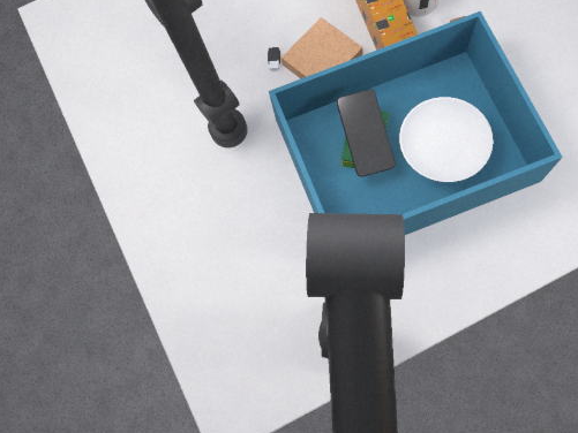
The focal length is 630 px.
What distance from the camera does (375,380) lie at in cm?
60.5

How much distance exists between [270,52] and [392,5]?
0.817ft

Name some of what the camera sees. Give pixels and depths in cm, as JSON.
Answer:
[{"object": "phone", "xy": [366, 133], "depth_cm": 111.1}, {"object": "bowl", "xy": [445, 139], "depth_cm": 115.3}, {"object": "box", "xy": [320, 50], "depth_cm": 120.4}]

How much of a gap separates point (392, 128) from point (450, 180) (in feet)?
0.514

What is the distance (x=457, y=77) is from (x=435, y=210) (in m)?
0.316

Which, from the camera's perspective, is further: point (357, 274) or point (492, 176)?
point (492, 176)

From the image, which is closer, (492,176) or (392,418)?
(392,418)

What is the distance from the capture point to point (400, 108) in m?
1.183

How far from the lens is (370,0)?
3.866 ft

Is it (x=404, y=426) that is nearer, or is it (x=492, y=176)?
(x=492, y=176)

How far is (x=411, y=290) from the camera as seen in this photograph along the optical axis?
1.088 m

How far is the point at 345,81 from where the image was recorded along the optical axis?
113.7 cm

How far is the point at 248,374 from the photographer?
1.074 metres

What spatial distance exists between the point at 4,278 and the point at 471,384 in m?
1.502

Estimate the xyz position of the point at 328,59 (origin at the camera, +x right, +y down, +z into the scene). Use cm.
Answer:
(7.5, -30.1, 119.7)

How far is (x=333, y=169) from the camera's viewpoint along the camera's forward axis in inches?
45.70

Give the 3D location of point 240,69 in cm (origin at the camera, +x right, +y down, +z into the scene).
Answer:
(-9.5, -29.1, 124.1)

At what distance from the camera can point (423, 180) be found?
1139 mm
